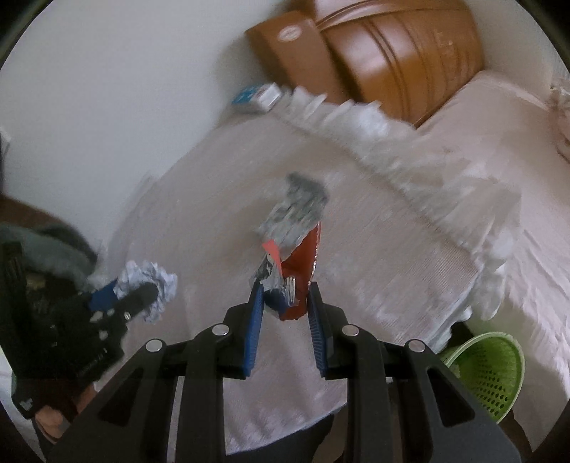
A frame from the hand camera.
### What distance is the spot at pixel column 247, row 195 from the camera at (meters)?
0.312 m

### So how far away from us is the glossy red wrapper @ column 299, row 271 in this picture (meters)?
0.121 m

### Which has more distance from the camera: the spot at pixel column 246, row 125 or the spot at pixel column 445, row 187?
The spot at pixel column 246, row 125

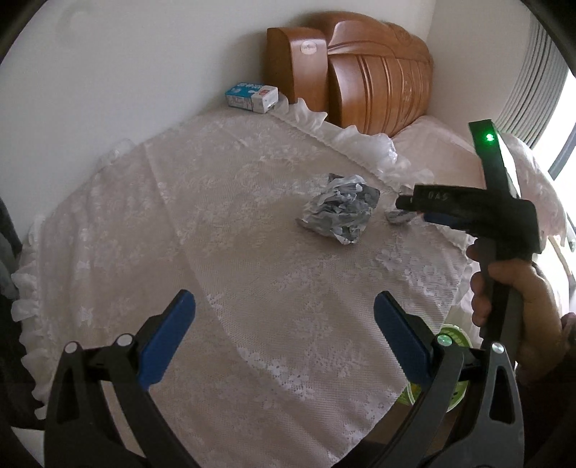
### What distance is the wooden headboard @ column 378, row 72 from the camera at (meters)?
0.562 m

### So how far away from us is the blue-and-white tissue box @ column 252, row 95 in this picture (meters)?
0.392 m

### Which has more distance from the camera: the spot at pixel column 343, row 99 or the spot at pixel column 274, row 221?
The spot at pixel column 343, row 99

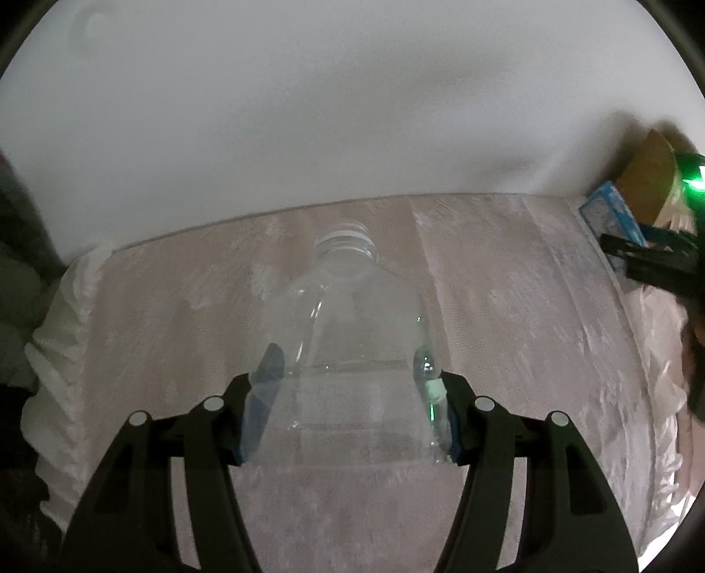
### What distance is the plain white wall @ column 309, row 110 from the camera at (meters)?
0.164 m

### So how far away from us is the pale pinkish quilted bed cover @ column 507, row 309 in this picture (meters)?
0.187 m

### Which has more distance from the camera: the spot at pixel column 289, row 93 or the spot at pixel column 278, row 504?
The spot at pixel column 289, row 93

